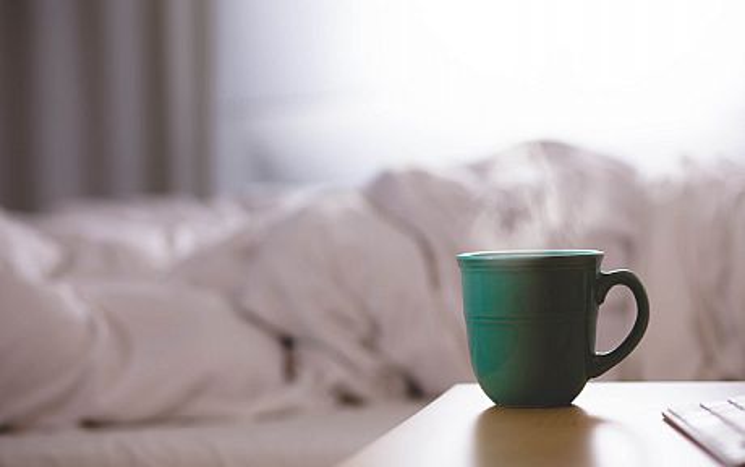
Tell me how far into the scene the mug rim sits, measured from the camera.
1.060 m

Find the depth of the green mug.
1.064 m

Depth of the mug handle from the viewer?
1.100 m

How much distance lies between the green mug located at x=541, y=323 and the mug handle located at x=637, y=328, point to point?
0.076 m

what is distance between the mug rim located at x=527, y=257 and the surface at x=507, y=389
0.087 m

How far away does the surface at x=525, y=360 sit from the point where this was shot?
1.065 m

